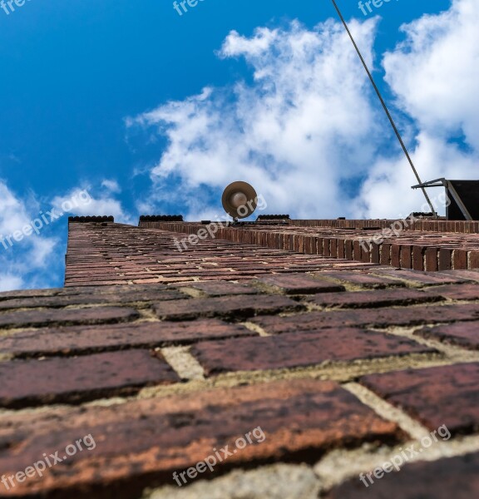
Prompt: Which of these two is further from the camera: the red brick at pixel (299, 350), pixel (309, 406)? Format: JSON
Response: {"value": "red brick at pixel (299, 350)"}

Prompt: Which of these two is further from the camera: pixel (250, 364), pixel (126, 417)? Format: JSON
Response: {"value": "pixel (250, 364)"}

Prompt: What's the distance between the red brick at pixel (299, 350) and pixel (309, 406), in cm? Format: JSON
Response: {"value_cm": 11.5}

